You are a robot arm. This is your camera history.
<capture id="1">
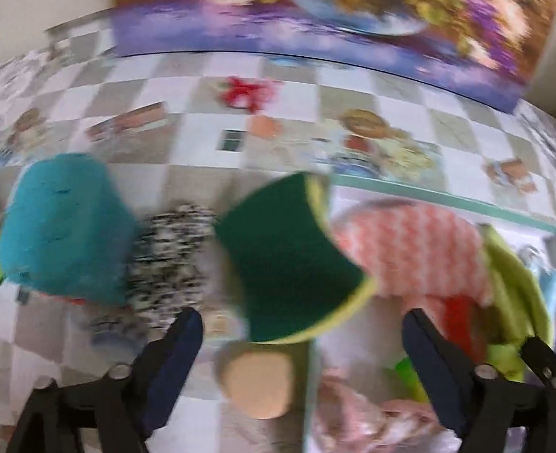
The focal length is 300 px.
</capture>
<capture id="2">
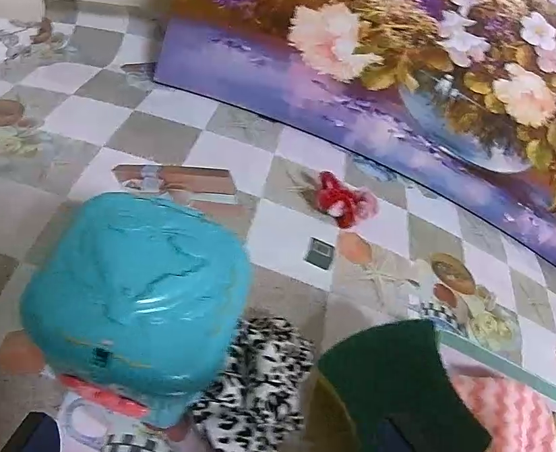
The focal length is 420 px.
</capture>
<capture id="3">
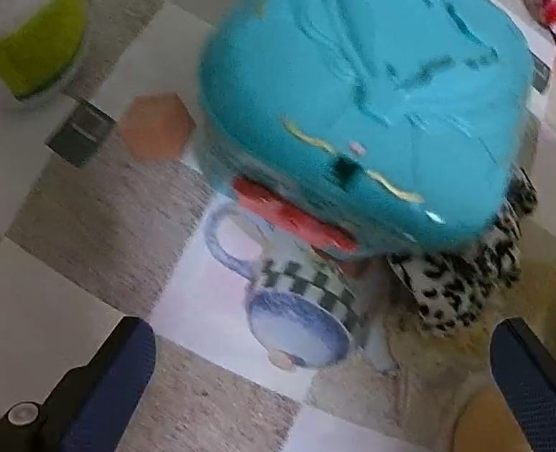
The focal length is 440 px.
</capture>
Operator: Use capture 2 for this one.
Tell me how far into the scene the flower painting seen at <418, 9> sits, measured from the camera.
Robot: 33.7 cm
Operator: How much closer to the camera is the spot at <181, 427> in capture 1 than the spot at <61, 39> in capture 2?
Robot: 24.7 cm
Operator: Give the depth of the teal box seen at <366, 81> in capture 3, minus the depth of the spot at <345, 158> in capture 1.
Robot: -16.8 cm
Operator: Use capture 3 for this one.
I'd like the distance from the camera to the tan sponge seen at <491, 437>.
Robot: 16.0 cm
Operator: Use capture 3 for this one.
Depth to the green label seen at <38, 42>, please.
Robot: 12.2 cm
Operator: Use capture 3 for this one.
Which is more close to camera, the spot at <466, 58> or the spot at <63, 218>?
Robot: the spot at <466, 58>
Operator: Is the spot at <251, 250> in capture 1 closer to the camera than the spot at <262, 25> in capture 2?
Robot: yes
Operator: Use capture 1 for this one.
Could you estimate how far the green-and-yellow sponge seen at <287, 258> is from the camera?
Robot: 16.5 cm
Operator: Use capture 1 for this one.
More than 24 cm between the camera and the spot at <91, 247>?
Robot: no
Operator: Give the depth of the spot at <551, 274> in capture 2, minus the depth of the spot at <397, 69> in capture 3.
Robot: 33.0 cm
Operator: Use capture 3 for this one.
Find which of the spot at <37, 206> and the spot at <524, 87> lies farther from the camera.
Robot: the spot at <37, 206>
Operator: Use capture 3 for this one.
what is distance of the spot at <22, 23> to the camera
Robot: 10.9 cm
